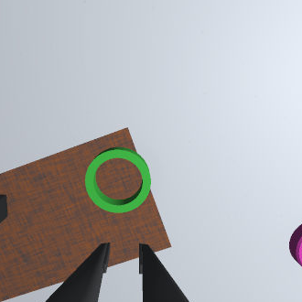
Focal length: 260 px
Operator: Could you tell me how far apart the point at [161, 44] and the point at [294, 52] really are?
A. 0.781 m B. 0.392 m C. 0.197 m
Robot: C
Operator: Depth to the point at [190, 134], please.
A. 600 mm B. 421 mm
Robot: B
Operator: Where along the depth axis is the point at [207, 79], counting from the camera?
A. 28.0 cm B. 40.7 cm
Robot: B
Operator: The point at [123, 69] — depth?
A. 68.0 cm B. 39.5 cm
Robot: B
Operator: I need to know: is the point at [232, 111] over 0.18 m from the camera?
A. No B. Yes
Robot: B
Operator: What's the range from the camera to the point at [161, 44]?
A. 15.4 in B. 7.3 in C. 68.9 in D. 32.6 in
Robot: A
